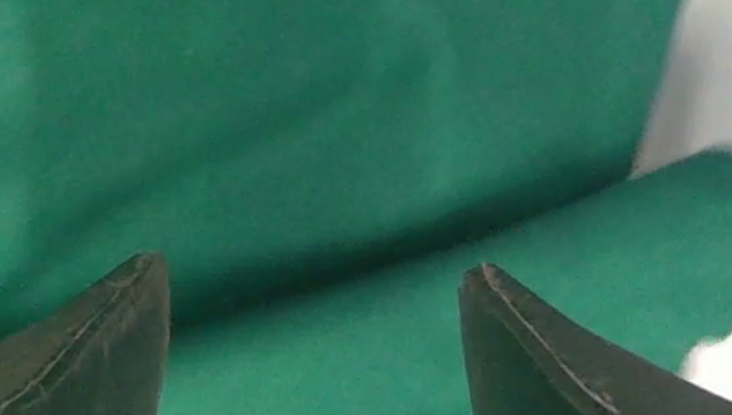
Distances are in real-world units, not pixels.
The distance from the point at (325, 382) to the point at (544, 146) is 7.7 cm.
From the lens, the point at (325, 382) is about 19.4 cm away.
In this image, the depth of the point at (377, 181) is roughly 18.3 cm.
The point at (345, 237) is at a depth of 18.7 cm.
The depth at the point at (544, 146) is 19.1 cm.
